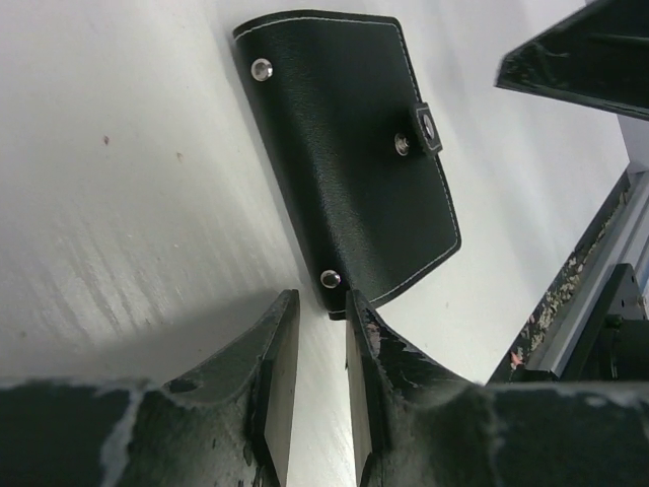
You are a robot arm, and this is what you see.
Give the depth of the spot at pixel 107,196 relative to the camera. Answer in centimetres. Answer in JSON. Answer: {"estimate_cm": 11.9}
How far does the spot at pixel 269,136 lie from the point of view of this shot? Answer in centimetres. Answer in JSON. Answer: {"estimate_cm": 15.0}
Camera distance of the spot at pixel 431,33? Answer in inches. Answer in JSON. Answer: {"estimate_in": 9.2}
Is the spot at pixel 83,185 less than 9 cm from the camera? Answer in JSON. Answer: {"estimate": false}
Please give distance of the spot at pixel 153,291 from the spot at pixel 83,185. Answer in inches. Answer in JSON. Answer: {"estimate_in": 1.3}
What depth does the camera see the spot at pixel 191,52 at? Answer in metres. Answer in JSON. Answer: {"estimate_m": 0.140}
